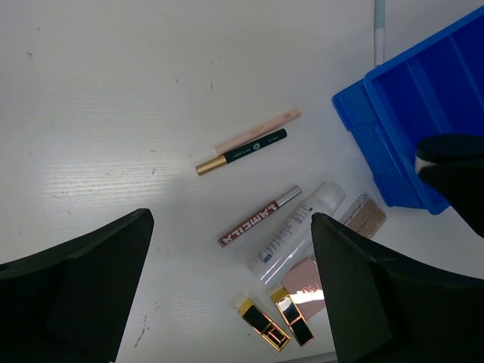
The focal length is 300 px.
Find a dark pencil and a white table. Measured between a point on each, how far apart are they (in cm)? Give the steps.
Dark pencil: at (242, 151), depth ≈ 38.6 cm
White table: at (113, 113), depth ≈ 36.3 cm
Difference in the image plane ≈ 16.5 cm
Depth difference = 38.6 - 36.3 = 2.3 cm
Distance = √(difference in the image plane² + depth difference²) = √(16.5² + 2.3²) = 16.7 cm
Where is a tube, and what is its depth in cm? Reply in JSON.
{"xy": [299, 228], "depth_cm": 37.7}
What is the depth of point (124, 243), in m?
0.117
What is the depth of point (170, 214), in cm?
37.7
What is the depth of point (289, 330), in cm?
41.0
